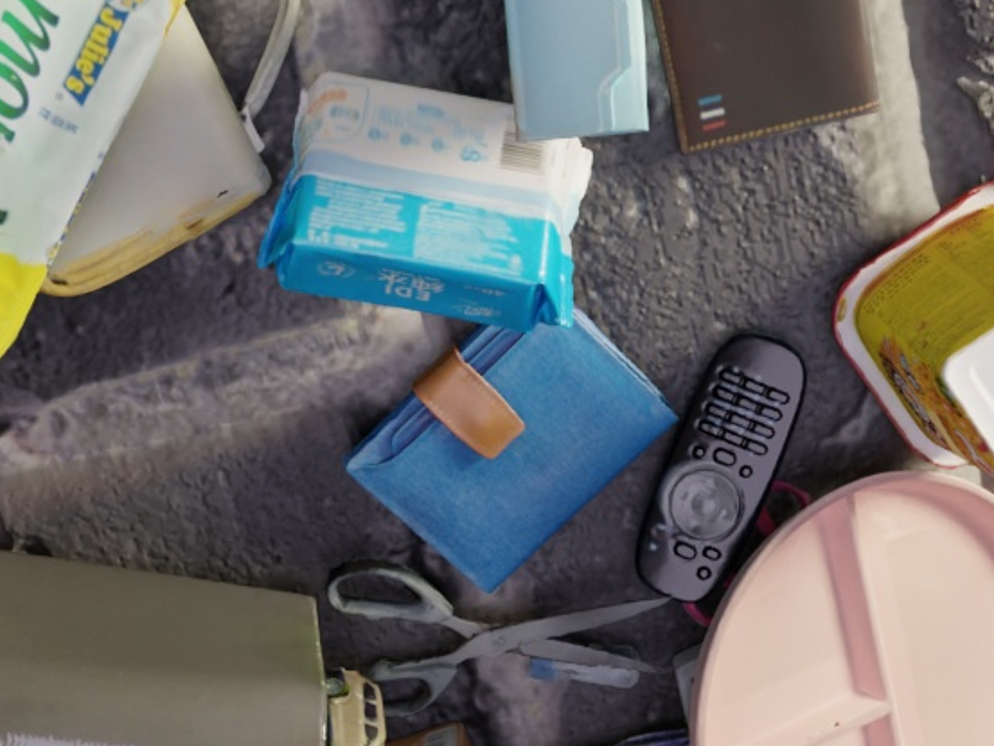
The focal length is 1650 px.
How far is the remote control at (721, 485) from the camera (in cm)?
80.0
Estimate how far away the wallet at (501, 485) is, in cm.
79.0
